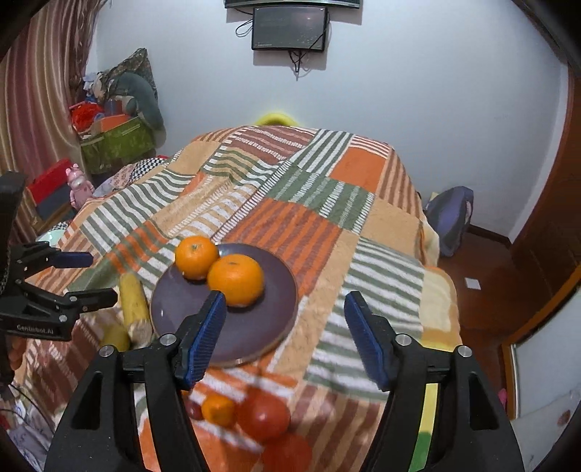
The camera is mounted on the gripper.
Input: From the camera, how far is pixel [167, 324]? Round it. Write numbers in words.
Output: Twenty-four centimetres.
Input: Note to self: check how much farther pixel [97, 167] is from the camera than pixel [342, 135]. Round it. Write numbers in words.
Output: Forty-nine centimetres.
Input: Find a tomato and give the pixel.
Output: [263, 414]
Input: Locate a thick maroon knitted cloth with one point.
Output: Can't see any thick maroon knitted cloth.
